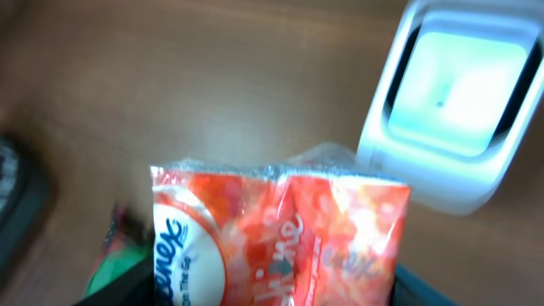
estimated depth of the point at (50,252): 34.1 cm
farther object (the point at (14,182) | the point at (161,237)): The point at (14,182)
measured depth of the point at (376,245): 6.3 cm
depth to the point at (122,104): 38.4 cm
